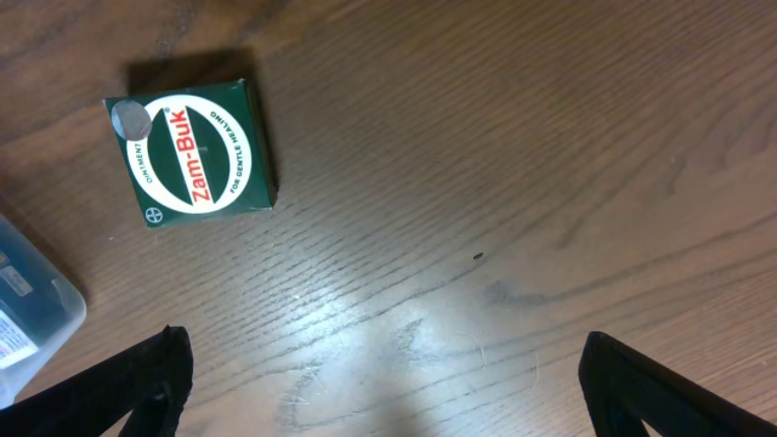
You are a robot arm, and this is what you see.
Q: To get the tool pointing straight at the small box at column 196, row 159, which way do I go and by how much?
A: 3.5in left, 0.8in up
Q: How far am I from the container at column 41, row 301, measured at the fingertips?
A: 8.2in
Q: What's the approach distance from the fingertips to the small box?
A: 4.1in
